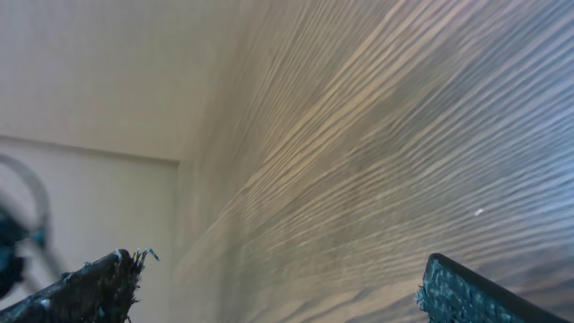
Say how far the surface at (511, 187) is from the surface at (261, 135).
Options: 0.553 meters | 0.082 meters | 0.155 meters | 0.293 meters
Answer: 0.293 meters
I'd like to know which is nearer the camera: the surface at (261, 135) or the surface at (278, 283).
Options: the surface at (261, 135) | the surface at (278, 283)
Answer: the surface at (278, 283)
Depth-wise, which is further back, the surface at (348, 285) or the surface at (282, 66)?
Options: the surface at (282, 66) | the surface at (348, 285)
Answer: the surface at (282, 66)
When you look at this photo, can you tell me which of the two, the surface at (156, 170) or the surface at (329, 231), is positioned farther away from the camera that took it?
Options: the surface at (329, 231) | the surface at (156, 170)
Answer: the surface at (156, 170)
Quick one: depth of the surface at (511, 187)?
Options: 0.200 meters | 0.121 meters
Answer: 0.121 meters
